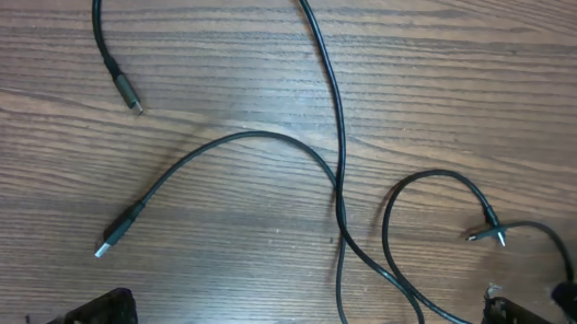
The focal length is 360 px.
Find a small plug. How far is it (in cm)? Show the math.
Position in the image: (119, 227)
Endpoints: (97, 249), (143, 203)
Size in pixels = sqrt((143 - 97)**2 + (249 - 203)**2) = 65 px
Actual size ~ 4.5 cm
Depth = focal length * actual size / size in pixels = 360 * 4.5 / 65 = 24.9 cm
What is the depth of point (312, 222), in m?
0.30
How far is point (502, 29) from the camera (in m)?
0.32
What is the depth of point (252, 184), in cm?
28.3
